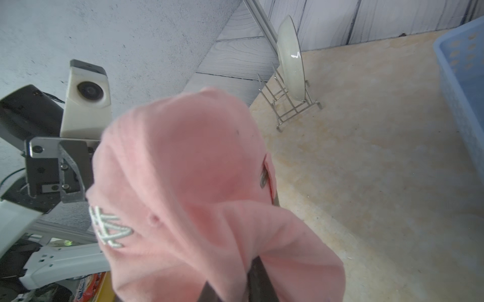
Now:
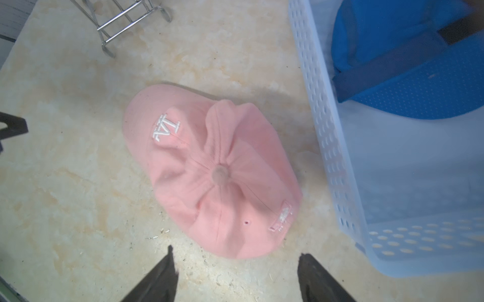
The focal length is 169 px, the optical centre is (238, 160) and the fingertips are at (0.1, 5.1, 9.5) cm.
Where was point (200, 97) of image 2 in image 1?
[339, 155]
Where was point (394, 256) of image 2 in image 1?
out of view
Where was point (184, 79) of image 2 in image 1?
[327, 143]
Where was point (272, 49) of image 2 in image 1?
[419, 118]
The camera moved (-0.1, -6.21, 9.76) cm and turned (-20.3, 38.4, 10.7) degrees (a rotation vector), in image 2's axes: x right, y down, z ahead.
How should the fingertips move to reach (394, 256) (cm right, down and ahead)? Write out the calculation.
Match in image 1: out of view, so can't triangulate
Depth ~ 14.1 cm
Right of the camera ~ 13.1 cm
Down from the camera ~ 7.4 cm
Offset = (right, down, depth) - fingertips = (13.1, 7.4, 14.1) - (0.1, 5.1, 9.5) = (13.0, 2.3, 4.6) cm
Between the fingers? no
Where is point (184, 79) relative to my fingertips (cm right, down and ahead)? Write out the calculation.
Match in image 1: (327, 143)
Lens distortion: small
Corrected for the turn = (327, 143) rotated by (20.3, -38.4, -10.7) degrees = (198, 75)
Parallax in x = 198 - 184 = 14 px
Pixels from centre = 198 - 238 = -40 px
Depth = (focal length * move right - pixels from centre * move ahead) / parallax = (169 * (-0.1) - (-40) * 9.76) / 14 = (-16.9 - (-390.4)) / 14 = 373.5 / 14 = 26.7 cm
Right of the camera ~ -8.6 cm
Down from the camera ~ -12.0 cm
Offset = (right, down, depth) - fingertips = (-8.6, -12.0, 26.7) - (0.1, 5.1, 9.5) = (-8.7, -17.1, 17.2) cm
Between the fingers? no
